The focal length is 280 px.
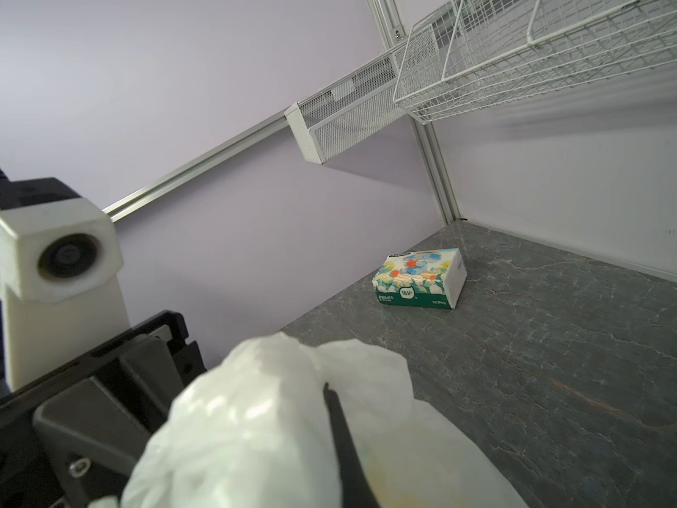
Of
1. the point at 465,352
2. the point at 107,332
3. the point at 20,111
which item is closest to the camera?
the point at 107,332

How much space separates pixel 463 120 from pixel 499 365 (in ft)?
1.435

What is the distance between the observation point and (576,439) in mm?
287

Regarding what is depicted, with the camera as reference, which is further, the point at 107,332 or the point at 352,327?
the point at 352,327

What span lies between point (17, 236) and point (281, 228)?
0.556 meters

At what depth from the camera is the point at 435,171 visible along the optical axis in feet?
2.317

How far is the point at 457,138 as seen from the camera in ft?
2.044

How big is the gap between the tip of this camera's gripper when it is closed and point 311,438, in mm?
39

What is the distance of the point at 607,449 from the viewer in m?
0.272

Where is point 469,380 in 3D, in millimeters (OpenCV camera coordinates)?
(162, 148, 375)

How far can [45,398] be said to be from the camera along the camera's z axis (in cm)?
11.1

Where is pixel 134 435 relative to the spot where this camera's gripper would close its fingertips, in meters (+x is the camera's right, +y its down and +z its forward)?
(-0.071, 0.019, 0.011)

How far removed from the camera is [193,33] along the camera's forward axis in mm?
518

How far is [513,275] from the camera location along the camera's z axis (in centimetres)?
48.8

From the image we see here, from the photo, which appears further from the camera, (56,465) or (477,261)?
(477,261)

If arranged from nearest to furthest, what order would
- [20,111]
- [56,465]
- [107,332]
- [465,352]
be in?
[56,465] < [107,332] < [465,352] < [20,111]

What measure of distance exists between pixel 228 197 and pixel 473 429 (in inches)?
21.79

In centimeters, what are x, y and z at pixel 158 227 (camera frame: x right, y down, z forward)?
(-38.1, -5.3, 57.1)

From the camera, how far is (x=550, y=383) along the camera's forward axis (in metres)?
0.334

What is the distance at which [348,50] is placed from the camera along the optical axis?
0.609 meters

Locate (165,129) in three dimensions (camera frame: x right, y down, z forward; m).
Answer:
(-0.346, -0.234, 0.537)

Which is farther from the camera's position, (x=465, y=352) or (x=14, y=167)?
(x=14, y=167)

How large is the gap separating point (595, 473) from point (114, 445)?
35.5 cm

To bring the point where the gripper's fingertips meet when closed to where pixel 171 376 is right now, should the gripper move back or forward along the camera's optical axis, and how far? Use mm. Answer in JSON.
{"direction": "forward", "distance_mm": 38}

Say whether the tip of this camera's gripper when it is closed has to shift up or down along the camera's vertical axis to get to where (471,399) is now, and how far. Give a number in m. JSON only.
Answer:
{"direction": "down", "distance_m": 0.113}

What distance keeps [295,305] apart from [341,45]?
55.3 centimetres

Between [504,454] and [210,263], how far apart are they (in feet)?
1.876
